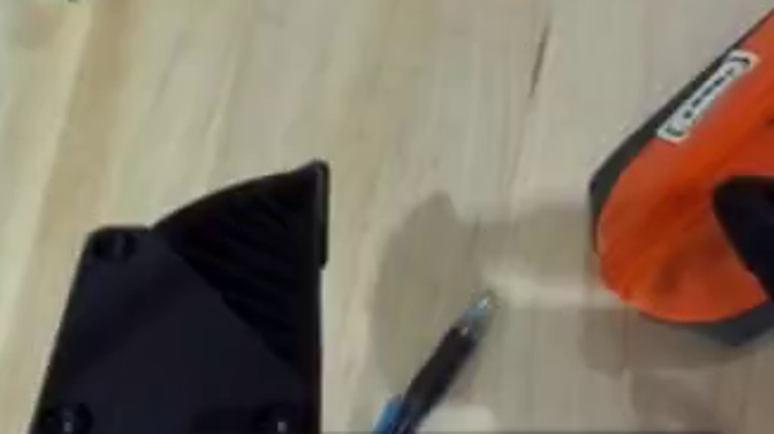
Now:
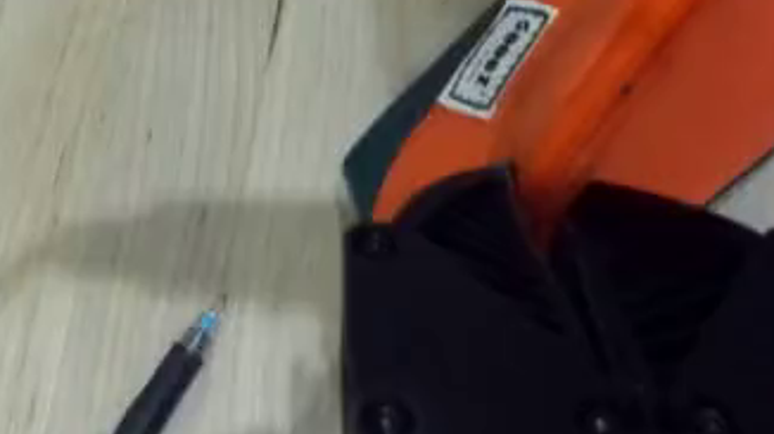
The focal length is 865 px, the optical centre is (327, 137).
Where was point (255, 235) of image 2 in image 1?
[518, 244]
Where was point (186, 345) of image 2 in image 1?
[460, 329]
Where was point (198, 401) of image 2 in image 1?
[472, 373]
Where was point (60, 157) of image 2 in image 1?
[368, 179]
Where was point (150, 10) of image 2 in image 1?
[436, 63]
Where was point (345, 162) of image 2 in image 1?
[591, 182]
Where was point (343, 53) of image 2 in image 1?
[594, 93]
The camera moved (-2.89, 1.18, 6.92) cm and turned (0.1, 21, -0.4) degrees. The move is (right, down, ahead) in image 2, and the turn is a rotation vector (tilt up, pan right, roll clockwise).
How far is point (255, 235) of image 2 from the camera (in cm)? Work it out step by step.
Same point in image 1: (518, 244)
Lens distortion: small
Corrected for the turn = (518, 244) rotated by (-0.1, -21, 0.4) degrees = (196, 244)
Shift in x = 196 - 255 = -59 px
Pixels from centre = 196 - 327 = -131 px
Depth = (focal length * move right - pixels from centre * move ahead) / shift = (865 * (-2.89) - (-131) * 6.92) / (-59) = (-2499.85 - (-906.52)) / (-59) = -1593.33 / (-59) = 27.0 cm
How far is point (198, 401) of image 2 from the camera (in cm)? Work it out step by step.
Same point in image 1: (472, 373)
Lens distortion: small
Corrected for the turn = (472, 373) rotated by (-0.1, -21, 0.4) degrees = (150, 376)
Shift in x = 150 - 198 = -48 px
Pixels from centre = 150 - 327 = -177 px
Depth = (focal length * move right - pixels from centre * move ahead) / shift = (865 * (-2.89) - (-177) * 6.92) / (-48) = (-2499.85 - (-1224.84)) / (-48) = -1275.01 / (-48) = 26.6 cm
